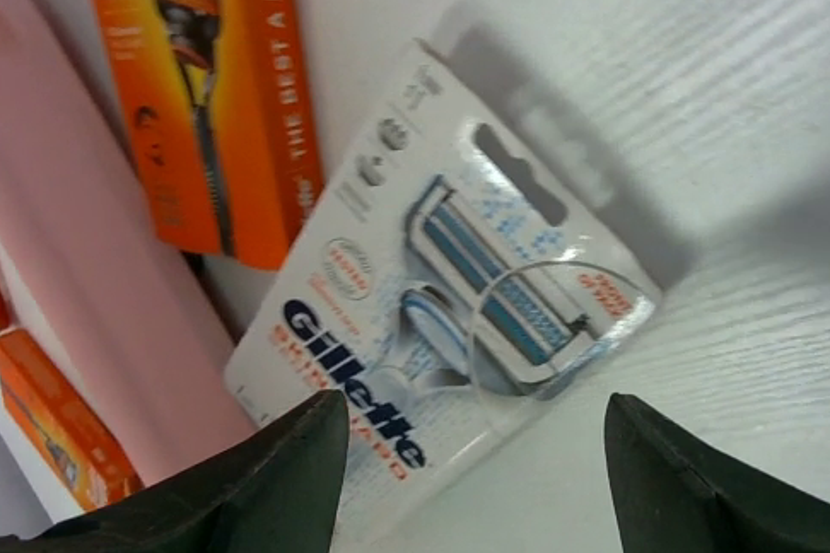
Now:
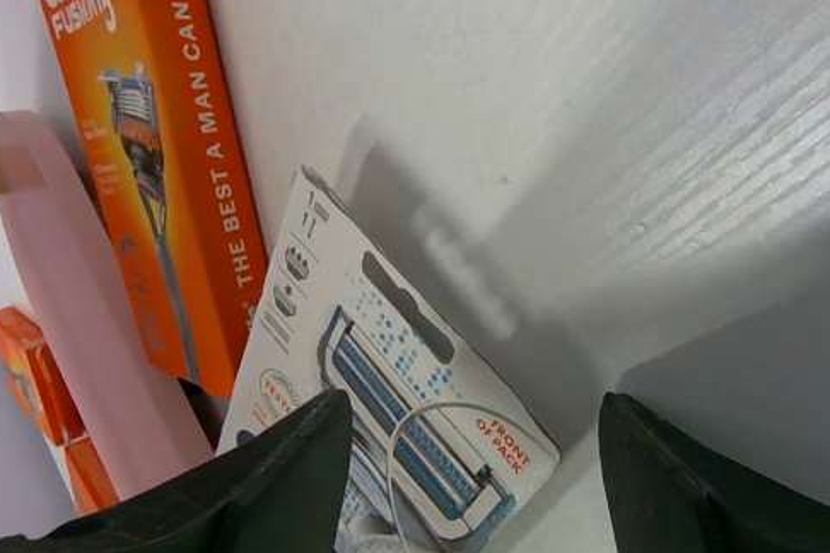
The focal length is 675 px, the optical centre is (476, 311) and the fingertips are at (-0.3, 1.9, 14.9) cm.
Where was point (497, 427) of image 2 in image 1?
[601, 280]
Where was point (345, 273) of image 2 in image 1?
[452, 144]
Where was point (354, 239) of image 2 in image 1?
[470, 112]
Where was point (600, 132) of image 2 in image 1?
[730, 27]
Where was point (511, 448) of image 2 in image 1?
[613, 297]
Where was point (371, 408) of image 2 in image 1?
[463, 270]
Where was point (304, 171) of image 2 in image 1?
[422, 44]
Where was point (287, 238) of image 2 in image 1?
[384, 110]
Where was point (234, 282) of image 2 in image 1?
[287, 155]
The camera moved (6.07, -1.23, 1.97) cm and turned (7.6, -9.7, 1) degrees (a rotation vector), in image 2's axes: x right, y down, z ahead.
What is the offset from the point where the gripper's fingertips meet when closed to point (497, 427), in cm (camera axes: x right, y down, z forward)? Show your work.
Match in image 1: (601, 280)
Lens distortion: small
Corrected for the turn = (601, 280) rotated by (-7.6, 9.7, -1) degrees = (725, 367)
Disparity in x = 725 - 497 = 228 px
Pixels from centre = 725 - 476 = 249 px
Depth = (focal length * move right - pixels from centre * move ahead) / disparity = (675 * 6.07 - 249 * 1.97) / 228 = (4097.25 - 490.53) / 228 = 3606.72 / 228 = 15.8 cm
Right of the camera = (x - centre x) * depth / focal length = (497 - 476) * 15.8 / 675 = 0.5 cm
Down from the camera = (y - centre y) * depth / focal length = (427 - 311) * 15.8 / 675 = 2.7 cm
Offset = (right, down, depth) - fingertips = (0.5, 2.7, 15.8) - (-0.3, 1.9, 14.9) = (0.8, 0.8, 0.9) cm
Between the fingers? maybe
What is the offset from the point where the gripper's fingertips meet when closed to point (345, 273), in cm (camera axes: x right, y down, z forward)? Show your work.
Match in image 1: (452, 144)
Lens distortion: small
Corrected for the turn = (452, 144) rotated by (-7.6, 9.7, -1) degrees = (564, 235)
Disparity in x = 564 - 345 = 219 px
Pixels from centre = 564 - 476 = 88 px
Depth = (focal length * move right - pixels from centre * move ahead) / disparity = (675 * 6.07 - 88 * 1.97) / 219 = (4097.25 - 173.36) / 219 = 3923.89 / 219 = 17.9 cm
Right of the camera = (x - centre x) * depth / focal length = (345 - 476) * 17.9 / 675 = -3.5 cm
Down from the camera = (y - centre y) * depth / focal length = (273 - 311) * 17.9 / 675 = -1.0 cm
Offset = (right, down, depth) - fingertips = (-3.5, -1.0, 17.9) - (-0.3, 1.9, 14.9) = (-3.2, -2.9, 3.0) cm
Between the fingers? no
